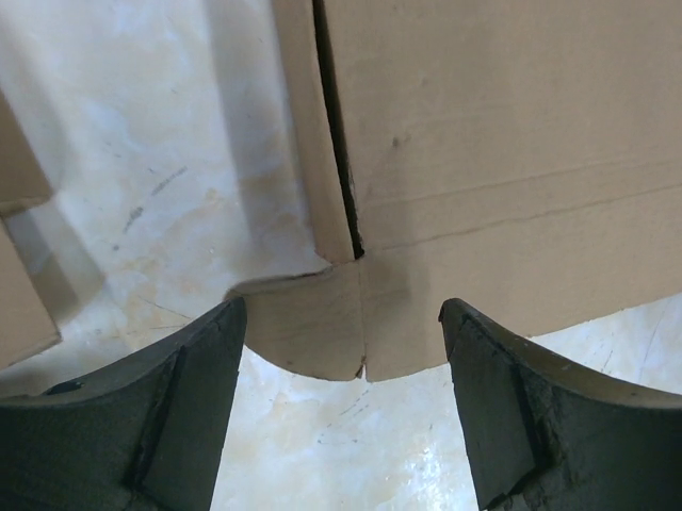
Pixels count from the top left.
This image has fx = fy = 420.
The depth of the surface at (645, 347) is 30 cm.
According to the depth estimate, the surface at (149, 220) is 19 cm from the camera.
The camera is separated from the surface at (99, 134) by 18 cm.
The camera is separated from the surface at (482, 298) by 16 cm.
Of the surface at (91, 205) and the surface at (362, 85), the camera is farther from the surface at (91, 205).
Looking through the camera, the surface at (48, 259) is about 18 cm away.
